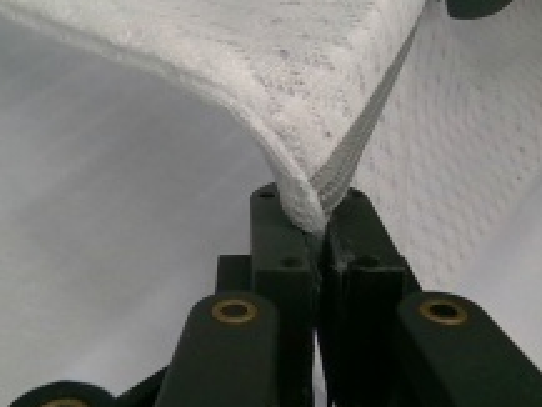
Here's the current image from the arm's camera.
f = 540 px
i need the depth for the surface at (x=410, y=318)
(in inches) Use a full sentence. In camera coordinates, the surface at (x=410, y=318) has a depth of 2.8 inches.
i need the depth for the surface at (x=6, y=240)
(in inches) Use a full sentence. In camera coordinates, the surface at (x=6, y=240) has a depth of 4.7 inches.
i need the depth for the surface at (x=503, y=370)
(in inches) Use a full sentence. In camera coordinates, the surface at (x=503, y=370) has a depth of 2.4 inches.
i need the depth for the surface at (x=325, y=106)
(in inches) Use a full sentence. In camera coordinates, the surface at (x=325, y=106) has a depth of 3.7 inches.
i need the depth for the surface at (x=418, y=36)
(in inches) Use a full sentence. In camera coordinates, the surface at (x=418, y=36) has a depth of 7.5 inches.
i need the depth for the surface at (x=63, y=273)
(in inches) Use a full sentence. In camera coordinates, the surface at (x=63, y=273) has a depth of 4.8 inches.
